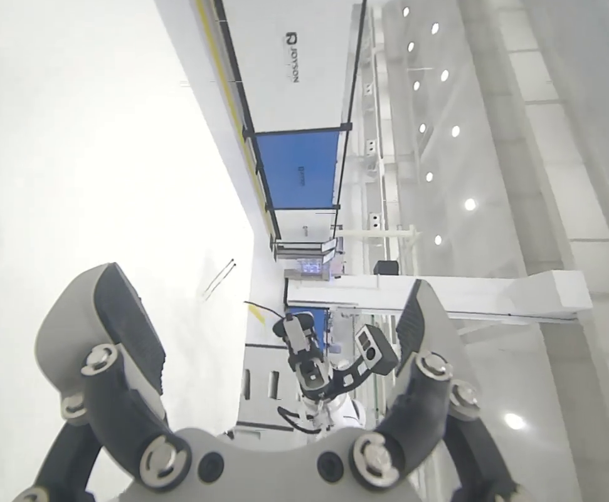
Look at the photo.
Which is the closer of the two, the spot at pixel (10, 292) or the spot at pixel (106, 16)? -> The spot at pixel (10, 292).
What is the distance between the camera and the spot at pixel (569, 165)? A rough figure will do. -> 4.0 meters.
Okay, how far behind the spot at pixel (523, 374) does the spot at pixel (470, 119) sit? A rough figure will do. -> 1.2 meters.
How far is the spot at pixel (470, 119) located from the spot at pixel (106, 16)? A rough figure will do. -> 6.1 meters.
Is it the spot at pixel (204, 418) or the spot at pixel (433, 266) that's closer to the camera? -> The spot at pixel (204, 418).
